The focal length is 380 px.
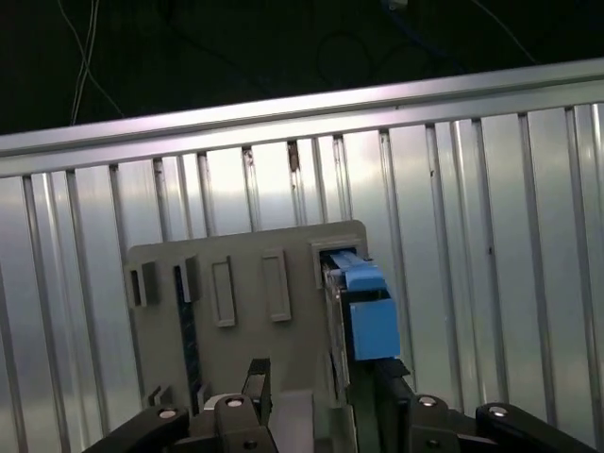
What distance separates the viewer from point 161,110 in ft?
3.80

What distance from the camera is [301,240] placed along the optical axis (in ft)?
1.05

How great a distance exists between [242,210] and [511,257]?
0.24 metres

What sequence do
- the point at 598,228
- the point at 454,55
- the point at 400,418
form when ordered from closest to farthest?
the point at 400,418, the point at 598,228, the point at 454,55

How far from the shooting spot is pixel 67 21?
3.808 feet

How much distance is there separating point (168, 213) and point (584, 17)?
54.58 inches

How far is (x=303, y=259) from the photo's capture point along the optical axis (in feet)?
1.04

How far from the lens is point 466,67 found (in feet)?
3.67

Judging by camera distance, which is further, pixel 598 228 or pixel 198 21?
pixel 198 21

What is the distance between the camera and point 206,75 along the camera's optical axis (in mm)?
1147

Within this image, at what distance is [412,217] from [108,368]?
0.996ft

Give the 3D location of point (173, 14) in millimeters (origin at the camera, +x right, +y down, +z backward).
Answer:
(-390, -666, -1144)

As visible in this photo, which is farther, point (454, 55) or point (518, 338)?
point (454, 55)

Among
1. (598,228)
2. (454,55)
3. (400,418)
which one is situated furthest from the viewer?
(454,55)

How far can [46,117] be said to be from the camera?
3.845ft

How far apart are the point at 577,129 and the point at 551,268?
12.1 cm

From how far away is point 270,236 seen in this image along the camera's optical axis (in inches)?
12.58

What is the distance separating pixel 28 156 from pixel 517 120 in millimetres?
431

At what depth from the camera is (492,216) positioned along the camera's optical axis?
322 mm

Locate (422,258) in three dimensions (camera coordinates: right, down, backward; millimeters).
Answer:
(106, 24, -325)

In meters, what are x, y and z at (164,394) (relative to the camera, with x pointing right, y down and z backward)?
(-0.115, 0.139, -0.316)

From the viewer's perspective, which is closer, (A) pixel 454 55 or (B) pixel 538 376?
(B) pixel 538 376

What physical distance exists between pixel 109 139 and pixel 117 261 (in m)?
0.11
